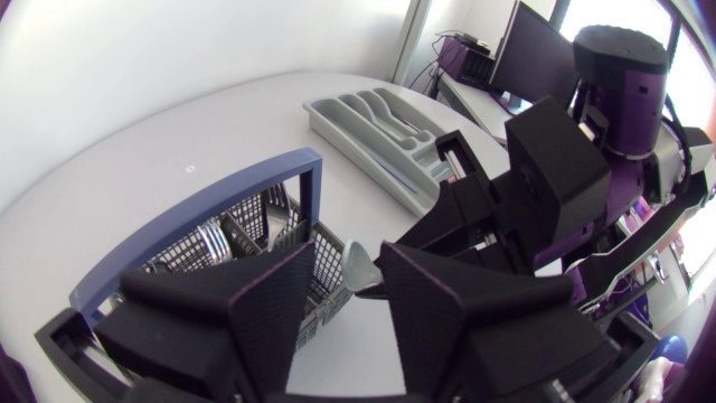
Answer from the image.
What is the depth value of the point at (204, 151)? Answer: 44.8 cm
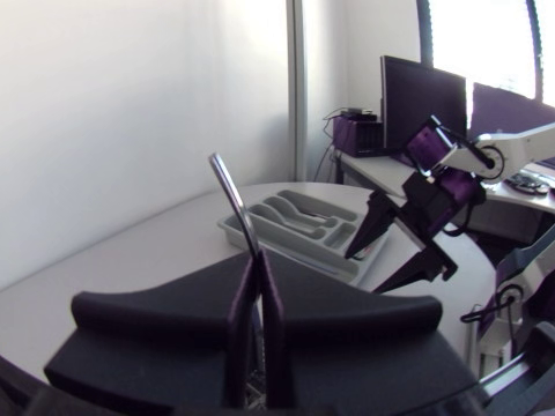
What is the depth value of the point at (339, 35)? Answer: 170.7 cm
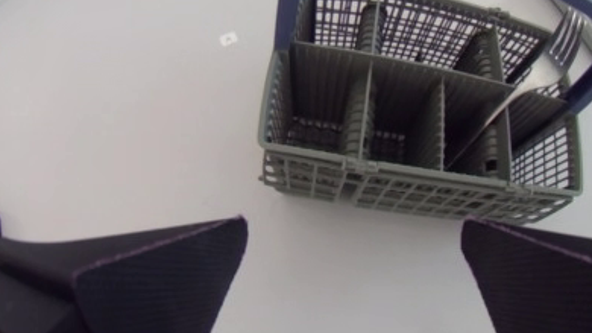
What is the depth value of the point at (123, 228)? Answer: 29.7 cm
